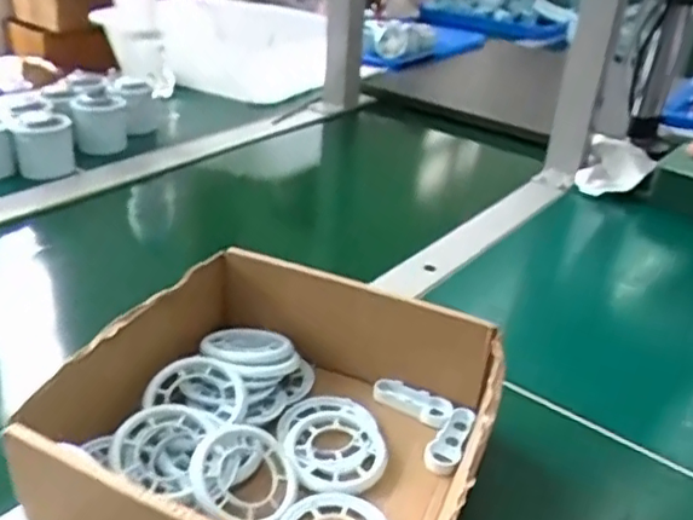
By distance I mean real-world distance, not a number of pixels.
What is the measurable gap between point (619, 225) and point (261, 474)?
52.7 cm

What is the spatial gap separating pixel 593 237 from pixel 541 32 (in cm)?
109.5

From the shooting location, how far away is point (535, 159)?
935mm

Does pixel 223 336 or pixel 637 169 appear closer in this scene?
pixel 223 336

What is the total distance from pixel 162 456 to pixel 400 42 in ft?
2.928

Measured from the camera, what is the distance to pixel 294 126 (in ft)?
3.225

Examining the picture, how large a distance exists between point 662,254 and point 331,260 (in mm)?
572

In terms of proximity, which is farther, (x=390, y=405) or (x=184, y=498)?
(x=390, y=405)

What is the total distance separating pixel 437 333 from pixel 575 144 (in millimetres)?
498

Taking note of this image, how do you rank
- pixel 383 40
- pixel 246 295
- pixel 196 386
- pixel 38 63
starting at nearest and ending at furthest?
1. pixel 196 386
2. pixel 246 295
3. pixel 383 40
4. pixel 38 63

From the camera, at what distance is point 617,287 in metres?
0.828

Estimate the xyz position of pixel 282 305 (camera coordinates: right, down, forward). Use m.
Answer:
(-0.042, 0.030, 0.464)

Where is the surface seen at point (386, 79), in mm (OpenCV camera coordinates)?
(63, -283, 1109)

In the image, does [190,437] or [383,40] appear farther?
[383,40]

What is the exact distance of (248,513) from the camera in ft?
1.166

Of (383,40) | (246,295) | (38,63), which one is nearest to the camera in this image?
(246,295)

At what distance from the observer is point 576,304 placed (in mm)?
898

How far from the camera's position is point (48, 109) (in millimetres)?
747

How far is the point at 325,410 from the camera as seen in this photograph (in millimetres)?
428

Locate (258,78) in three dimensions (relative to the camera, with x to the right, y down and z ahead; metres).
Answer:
(-0.144, -0.297, 1.153)

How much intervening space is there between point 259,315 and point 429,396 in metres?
0.125

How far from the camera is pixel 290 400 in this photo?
435 mm

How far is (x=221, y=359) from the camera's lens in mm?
419
